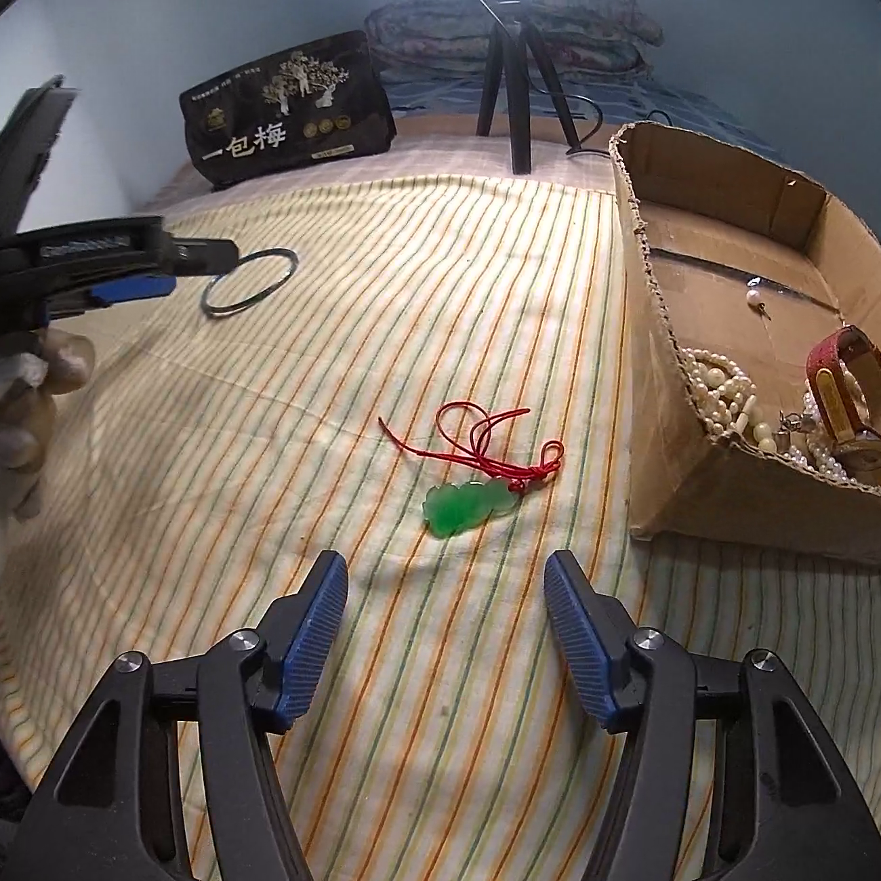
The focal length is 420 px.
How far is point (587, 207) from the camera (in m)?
0.24
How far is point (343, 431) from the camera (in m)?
0.16
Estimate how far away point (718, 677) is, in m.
0.06
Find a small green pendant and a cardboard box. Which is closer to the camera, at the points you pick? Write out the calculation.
Small green pendant: pixel (453, 509), depth ≈ 13.7 cm
Cardboard box: pixel (693, 194), depth ≈ 21.4 cm
Compare the depths: 13.7 < 21.4
Answer: small green pendant
